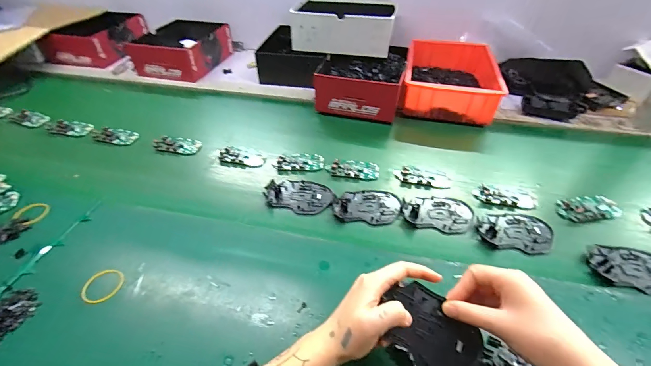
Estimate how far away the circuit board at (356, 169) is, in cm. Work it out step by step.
Edges: (327, 168), (379, 174)
True size: about 9.9 cm
Size in the image = sqrt((379 - 327)^2 + (174 - 168)^2) = 52 px
Focal length: about 310 px
Distance from the camera = focal length * true size / size in the image = 310 * 9.9 / 52 = 59.0 cm
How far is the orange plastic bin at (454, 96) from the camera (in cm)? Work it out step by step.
Edges: (402, 91), (508, 91)
True size: about 26.4 cm
Size in the image = 508 - 402 = 106 px
Distance from the camera = focal length * true size / size in the image = 310 * 26.4 / 106 = 77.2 cm
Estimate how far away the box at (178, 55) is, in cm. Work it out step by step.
Edges: (124, 45), (232, 54)
True size: about 32.5 cm
Size in the image = sqrt((232 - 124)^2 + (54 - 45)^2) = 108 px
Distance from the camera = focal length * true size / size in the image = 310 * 32.5 / 108 = 93.3 cm
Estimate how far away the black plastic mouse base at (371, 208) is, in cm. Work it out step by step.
Edges: (334, 203), (400, 211)
True size: about 11.3 cm
Size in the image = sqrt((400 - 334)^2 + (211 - 203)^2) = 66 px
Distance from the camera = focal length * true size / size in the image = 310 * 11.3 / 66 = 53.1 cm
